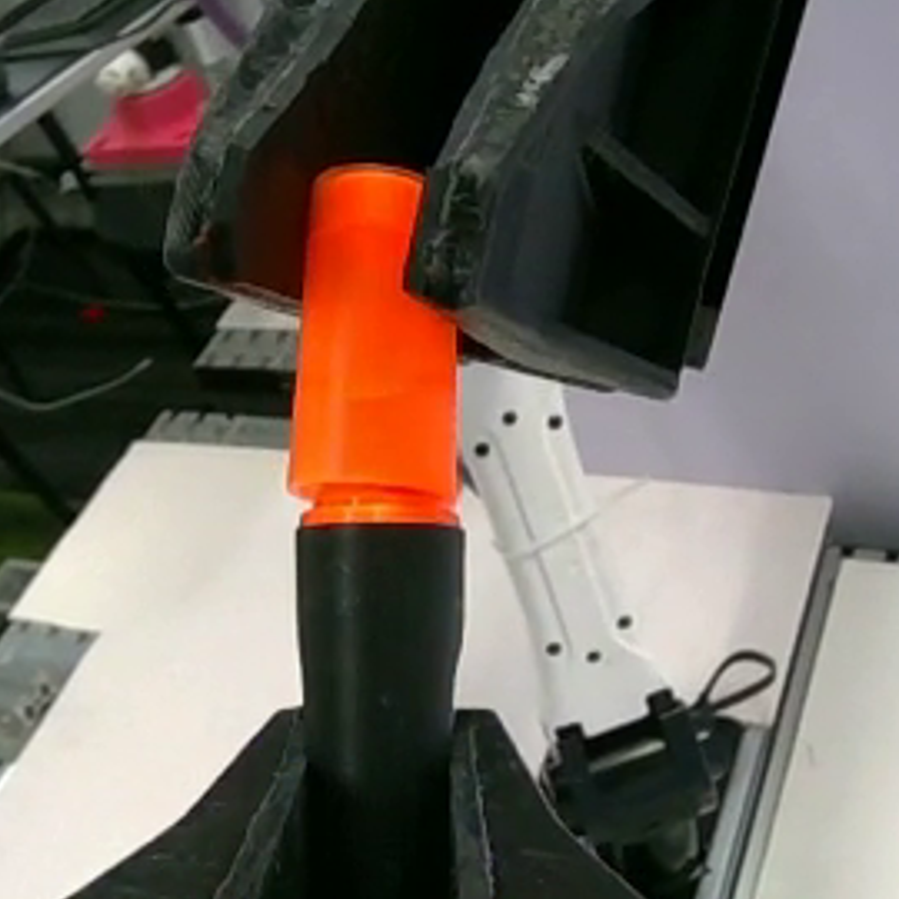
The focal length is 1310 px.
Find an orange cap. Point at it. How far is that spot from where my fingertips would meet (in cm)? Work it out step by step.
Where the fingertips would meet: at (387, 735), depth ≈ 14.9 cm
Orange cap: at (377, 407), depth ≈ 12.2 cm
Ahead = object depth − fingertip depth = 12.2 − 14.9 = -2.7 cm
Right of the fingertips ≈ 0.0 cm
Down from the fingertips ≈ -3.4 cm
Total distance = √(ahead² + right² + down²) = √((-2.7)² + 0.0² + (-3.4)²) = 4.3 cm
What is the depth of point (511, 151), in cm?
13.0
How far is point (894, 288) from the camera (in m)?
0.756
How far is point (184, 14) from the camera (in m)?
0.958
